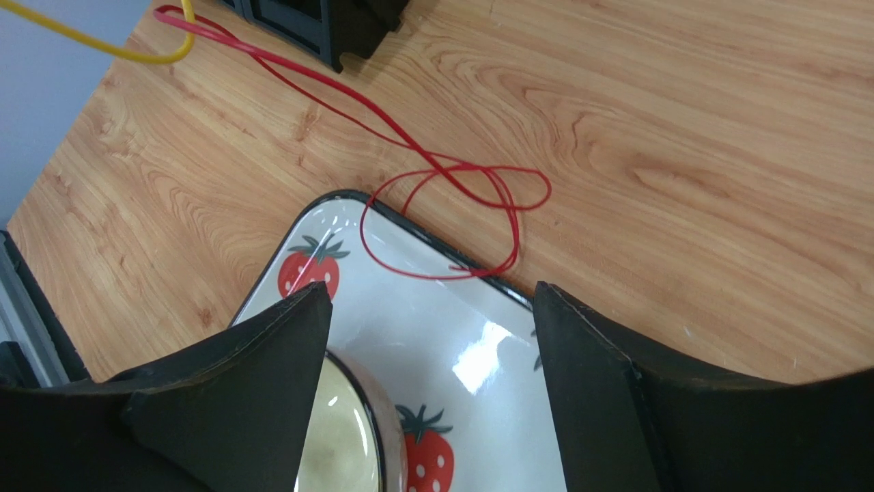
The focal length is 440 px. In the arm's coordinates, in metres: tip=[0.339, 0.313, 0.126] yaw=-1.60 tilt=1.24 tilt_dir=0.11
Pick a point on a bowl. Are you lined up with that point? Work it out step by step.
Bowl: pixel (339, 441)
Spot straight below the gripper: (505, 332)
Gap right in the picture ≈ -0.092 m
Gap up in the picture ≈ -0.057 m
Picture right, in the arm's axes = (cos(yaw), sin(yaw)) = (cos(-1.60), sin(-1.60)) = (-0.029, -1.000)
Picture up, in the arm's axes = (-sin(yaw), cos(yaw)) = (1.000, -0.029)
Move = gap right * picture right + gap up * picture up = -0.092 * (-0.029, -1.000) + (-0.057) * (1.000, -0.029) = (-0.054, 0.094) m
New position = tip + move = (0.339, 0.313) + (-0.054, 0.094) = (0.285, 0.407) m
Distance to move = sqrt((-0.054)^2 + 0.094^2) = 0.108 m
Lined up (within 0.02 m)? 0.108 >= 0.02, so no
